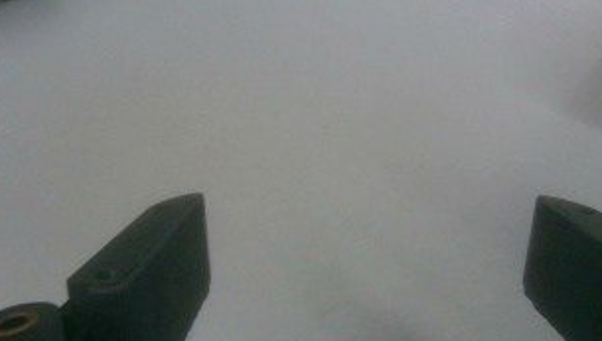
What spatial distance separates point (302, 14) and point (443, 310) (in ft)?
0.707

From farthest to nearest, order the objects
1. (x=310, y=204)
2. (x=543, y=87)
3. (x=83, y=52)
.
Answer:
(x=83, y=52), (x=543, y=87), (x=310, y=204)

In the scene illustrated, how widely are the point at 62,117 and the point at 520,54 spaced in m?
0.258

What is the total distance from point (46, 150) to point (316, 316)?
0.565 ft

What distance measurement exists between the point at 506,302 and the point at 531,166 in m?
0.067

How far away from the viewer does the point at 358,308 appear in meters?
0.151

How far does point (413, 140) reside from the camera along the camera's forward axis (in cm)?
20.1

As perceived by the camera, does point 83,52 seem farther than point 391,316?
Yes

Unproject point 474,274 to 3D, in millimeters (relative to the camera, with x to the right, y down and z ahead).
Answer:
(64, 39, 153)

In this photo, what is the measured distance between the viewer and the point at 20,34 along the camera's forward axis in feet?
1.052

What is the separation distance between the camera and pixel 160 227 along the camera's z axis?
0.080 metres

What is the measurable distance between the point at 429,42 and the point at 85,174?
0.200m

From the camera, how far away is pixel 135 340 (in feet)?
0.216

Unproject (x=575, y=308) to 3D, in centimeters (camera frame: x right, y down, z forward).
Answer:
(5.4, 2.7, 8.0)

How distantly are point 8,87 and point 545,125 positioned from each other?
307mm

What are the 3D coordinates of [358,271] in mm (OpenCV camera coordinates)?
(22, 38, 161)

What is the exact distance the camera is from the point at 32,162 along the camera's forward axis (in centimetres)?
22.8

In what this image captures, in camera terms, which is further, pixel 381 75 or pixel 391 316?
pixel 381 75

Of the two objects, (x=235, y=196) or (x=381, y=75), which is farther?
(x=381, y=75)

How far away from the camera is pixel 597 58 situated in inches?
8.70

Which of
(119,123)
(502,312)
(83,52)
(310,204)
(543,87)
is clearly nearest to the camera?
(502,312)

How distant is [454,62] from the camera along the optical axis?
235 millimetres

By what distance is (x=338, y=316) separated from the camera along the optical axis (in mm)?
150
